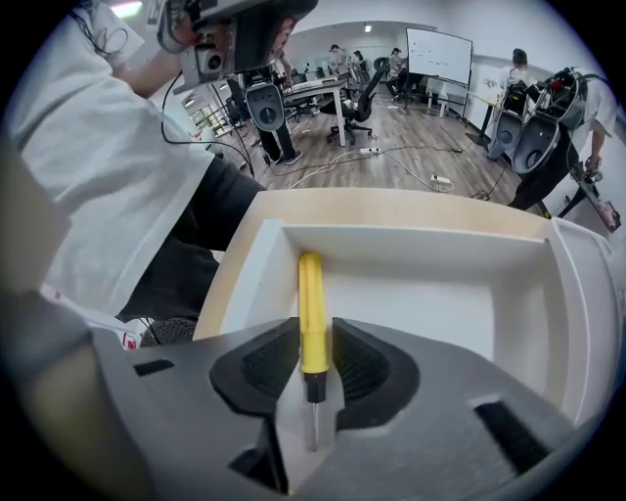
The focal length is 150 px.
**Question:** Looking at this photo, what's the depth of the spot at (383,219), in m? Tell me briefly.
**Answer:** The range from the camera to the spot at (383,219) is 0.159 m.

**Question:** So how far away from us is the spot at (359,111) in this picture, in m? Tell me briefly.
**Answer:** The spot at (359,111) appears at a camera distance of 1.312 m.

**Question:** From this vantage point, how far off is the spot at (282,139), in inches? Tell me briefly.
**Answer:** The estimated depth of the spot at (282,139) from the camera is 57.8 in.

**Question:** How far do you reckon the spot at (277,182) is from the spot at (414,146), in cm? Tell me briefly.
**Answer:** The estimated distance from the spot at (414,146) to the spot at (277,182) is 176.8 cm.

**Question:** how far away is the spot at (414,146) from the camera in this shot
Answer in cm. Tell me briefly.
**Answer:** In camera coordinates, the spot at (414,146) has a depth of 142.5 cm.

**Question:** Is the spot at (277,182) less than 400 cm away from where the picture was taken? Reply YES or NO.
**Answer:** YES

